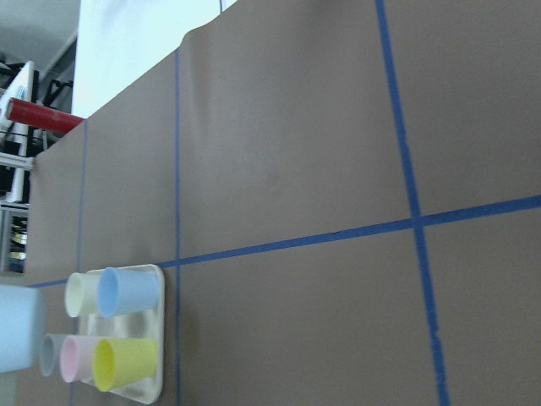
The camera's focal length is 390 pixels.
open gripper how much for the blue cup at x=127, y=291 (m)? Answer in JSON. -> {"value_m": 0.065}
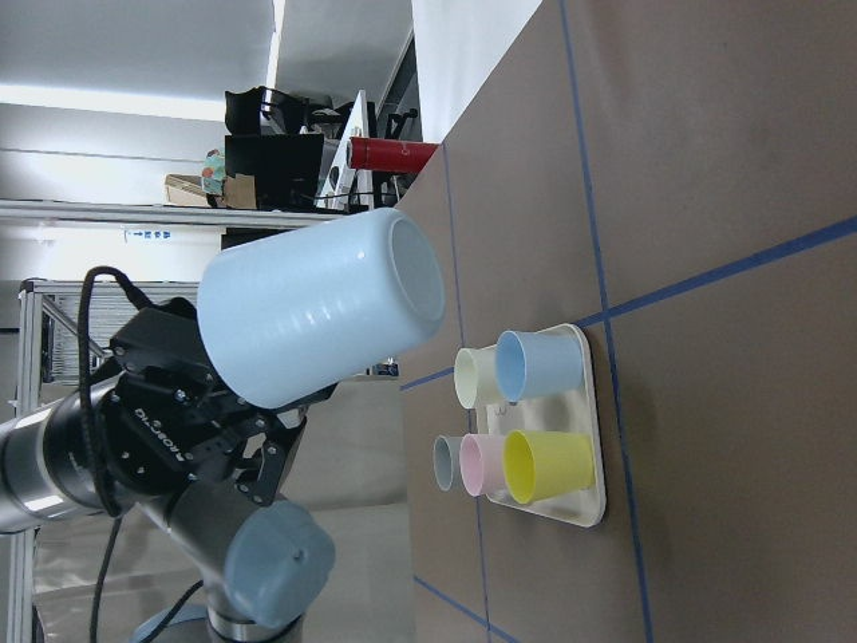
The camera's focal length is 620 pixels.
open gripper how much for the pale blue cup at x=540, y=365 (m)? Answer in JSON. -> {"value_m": 0.067}
